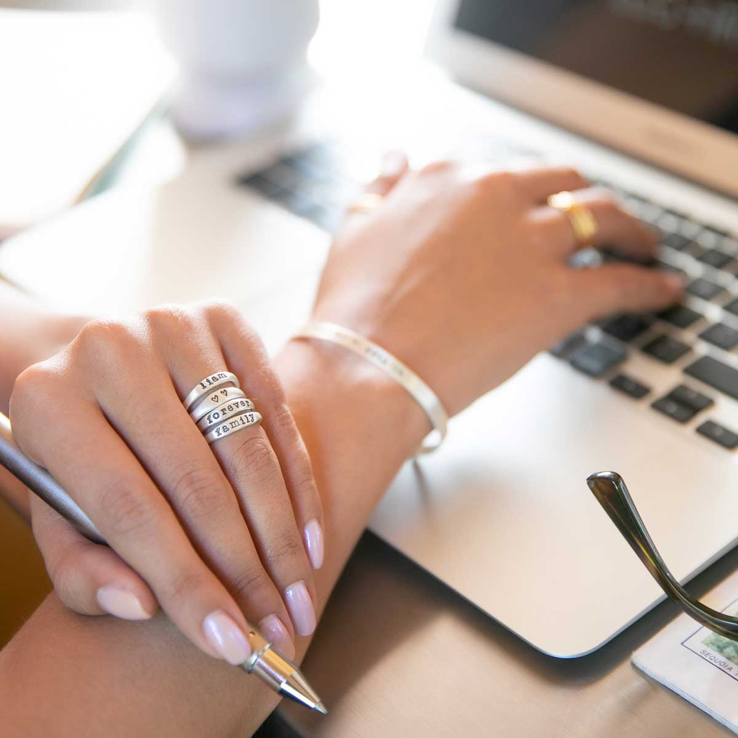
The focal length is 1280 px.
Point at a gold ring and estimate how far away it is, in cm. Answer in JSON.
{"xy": [576, 217], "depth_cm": 47.0}
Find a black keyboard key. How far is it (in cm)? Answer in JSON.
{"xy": [596, 358], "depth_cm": 43.5}
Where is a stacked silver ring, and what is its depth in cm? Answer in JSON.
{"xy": [220, 406], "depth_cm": 34.2}
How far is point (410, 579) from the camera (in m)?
0.366
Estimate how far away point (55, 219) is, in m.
0.507
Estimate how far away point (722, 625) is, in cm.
33.1
